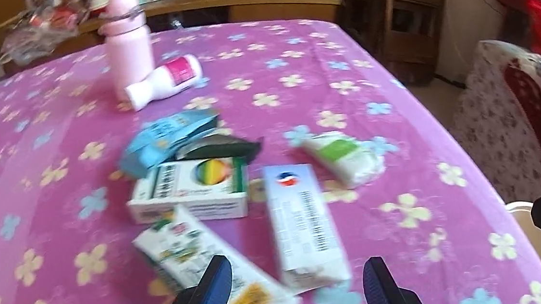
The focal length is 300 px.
Q: What's the distance from my viewpoint to the tissue pack at <343, 157>? Roughly is fine. Use a full sentence.
A: Relative to the camera, the tissue pack at <343, 157> sits at a depth of 29 cm.
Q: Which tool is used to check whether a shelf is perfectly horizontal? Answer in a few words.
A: a spirit level
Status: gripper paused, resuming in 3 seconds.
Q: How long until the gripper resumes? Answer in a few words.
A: 3 seconds
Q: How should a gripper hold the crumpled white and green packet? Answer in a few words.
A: gently, without squeezing hard
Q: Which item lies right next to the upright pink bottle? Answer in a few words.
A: a white bottle on its side
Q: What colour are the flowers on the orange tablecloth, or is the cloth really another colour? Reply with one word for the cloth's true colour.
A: purple
Q: Wider than 8 cm? I mean the long white box at <303, 225>. Write 1 for yes and 0 for no.
A: 0
